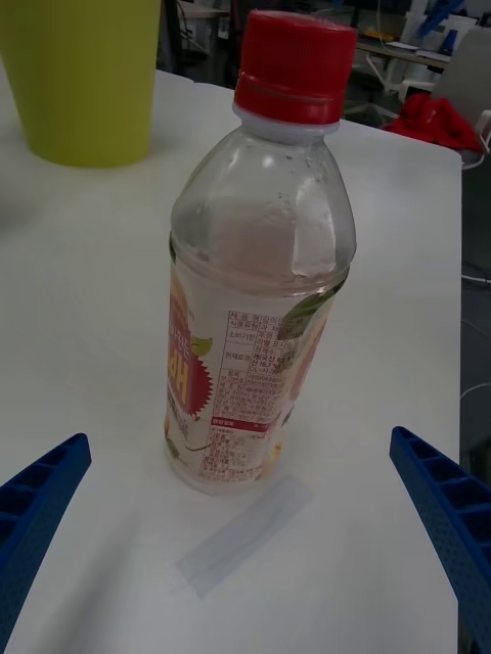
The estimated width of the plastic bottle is 6 centimetres.
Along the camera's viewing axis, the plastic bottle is 12 centimetres out.
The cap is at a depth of 10 centimetres.
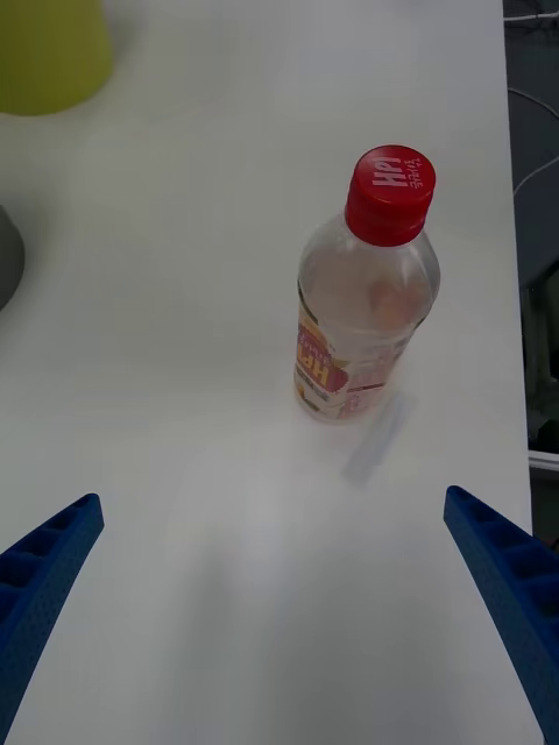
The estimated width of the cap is 3 centimetres.
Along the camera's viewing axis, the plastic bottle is 20 centimetres out.
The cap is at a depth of 16 centimetres.
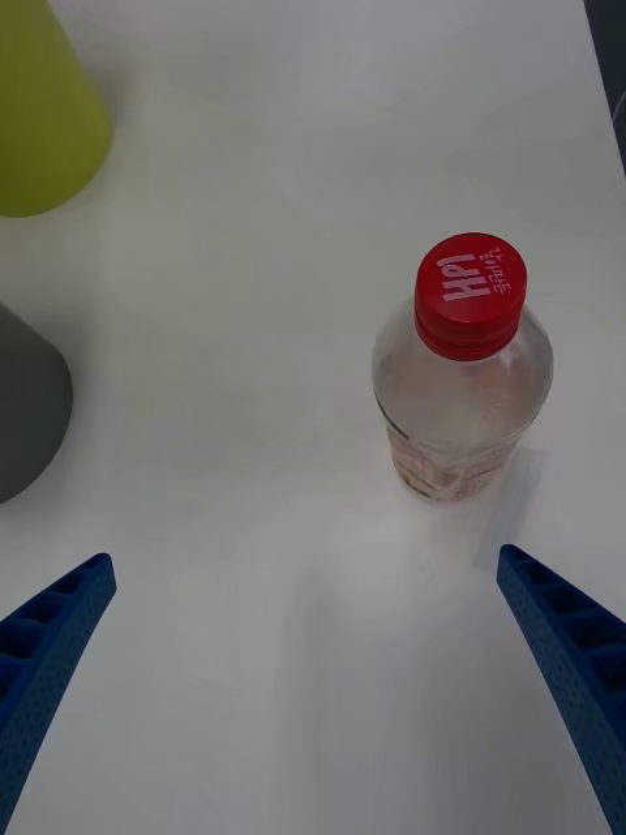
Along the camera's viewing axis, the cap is 14 centimetres out.
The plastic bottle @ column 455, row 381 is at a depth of 17 centimetres.
